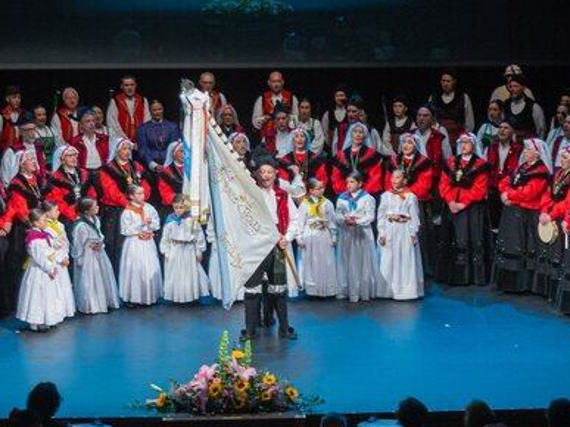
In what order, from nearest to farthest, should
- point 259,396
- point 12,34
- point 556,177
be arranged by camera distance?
point 259,396
point 556,177
point 12,34

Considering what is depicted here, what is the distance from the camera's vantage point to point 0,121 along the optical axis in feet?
52.5

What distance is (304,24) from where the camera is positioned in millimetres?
17831

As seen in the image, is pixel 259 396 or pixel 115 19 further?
pixel 115 19

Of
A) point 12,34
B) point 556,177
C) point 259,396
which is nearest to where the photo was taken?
point 259,396

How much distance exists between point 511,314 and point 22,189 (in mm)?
4418

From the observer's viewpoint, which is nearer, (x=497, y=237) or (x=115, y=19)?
(x=497, y=237)

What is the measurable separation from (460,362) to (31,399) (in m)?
4.46

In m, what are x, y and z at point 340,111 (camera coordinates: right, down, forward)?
(0.56, -1.03, 16.23)

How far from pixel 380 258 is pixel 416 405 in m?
5.52

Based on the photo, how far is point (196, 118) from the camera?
12.7 m

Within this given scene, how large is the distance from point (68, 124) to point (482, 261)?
167 inches

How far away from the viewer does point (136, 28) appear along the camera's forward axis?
58.4 feet

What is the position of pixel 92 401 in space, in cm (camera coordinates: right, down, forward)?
(-140, 136, 1177)

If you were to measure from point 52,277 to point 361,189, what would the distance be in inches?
117

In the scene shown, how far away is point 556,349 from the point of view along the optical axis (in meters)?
13.2

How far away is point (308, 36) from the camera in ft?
58.6

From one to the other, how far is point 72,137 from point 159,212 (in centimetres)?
111

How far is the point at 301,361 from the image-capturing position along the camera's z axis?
41.9 feet

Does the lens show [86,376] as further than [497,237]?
No

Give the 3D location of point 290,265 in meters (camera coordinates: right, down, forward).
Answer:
(0.05, 0.43, 13.21)

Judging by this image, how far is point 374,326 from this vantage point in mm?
13895

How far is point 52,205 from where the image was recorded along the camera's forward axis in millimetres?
13665
